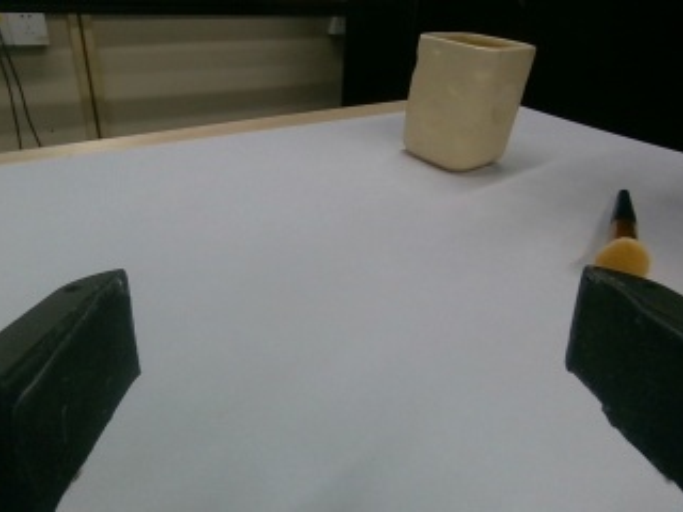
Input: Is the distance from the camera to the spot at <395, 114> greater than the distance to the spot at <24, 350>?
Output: yes
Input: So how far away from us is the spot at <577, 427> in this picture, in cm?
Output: 20.4 centimeters
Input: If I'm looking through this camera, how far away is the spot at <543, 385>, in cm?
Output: 22.3 centimeters
